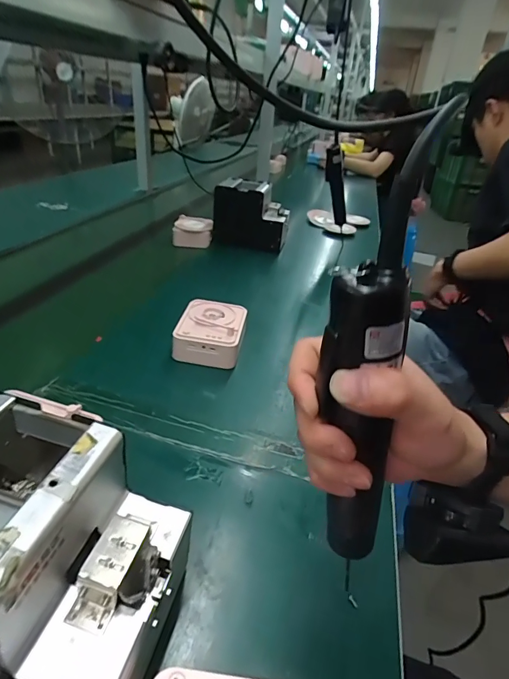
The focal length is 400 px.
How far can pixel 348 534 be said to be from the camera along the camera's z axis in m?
0.266

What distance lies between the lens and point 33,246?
1.032m

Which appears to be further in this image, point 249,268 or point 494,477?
point 249,268

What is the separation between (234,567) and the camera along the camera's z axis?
35.4cm

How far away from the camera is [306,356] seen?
0.233 metres

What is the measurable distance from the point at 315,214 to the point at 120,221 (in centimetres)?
65.5

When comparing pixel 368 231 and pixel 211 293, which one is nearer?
pixel 211 293

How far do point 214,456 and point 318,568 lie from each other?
0.157 meters

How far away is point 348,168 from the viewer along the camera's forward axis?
2.163 m

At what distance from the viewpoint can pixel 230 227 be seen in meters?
1.012

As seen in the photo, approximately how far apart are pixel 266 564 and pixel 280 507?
6.1 centimetres

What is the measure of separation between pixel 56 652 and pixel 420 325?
881 millimetres

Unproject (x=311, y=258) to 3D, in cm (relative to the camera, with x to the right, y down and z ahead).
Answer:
(16.6, -23.6, 116.8)

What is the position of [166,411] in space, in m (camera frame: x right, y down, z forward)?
(-0.110, 0.090, 0.503)

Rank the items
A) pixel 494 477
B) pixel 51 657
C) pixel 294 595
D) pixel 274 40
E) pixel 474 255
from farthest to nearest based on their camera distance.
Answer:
pixel 274 40 → pixel 474 255 → pixel 294 595 → pixel 494 477 → pixel 51 657

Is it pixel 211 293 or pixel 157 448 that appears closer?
pixel 157 448

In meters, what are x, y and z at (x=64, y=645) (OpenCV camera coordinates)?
(-0.107, 0.172, 0.227)

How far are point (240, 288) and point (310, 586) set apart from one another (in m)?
0.745

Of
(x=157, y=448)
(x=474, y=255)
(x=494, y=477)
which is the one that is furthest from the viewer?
(x=474, y=255)

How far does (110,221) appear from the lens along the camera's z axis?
1322 mm

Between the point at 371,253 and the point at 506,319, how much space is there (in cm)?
47.9

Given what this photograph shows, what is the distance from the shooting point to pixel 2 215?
112.9 centimetres

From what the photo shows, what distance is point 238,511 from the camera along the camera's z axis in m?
0.398
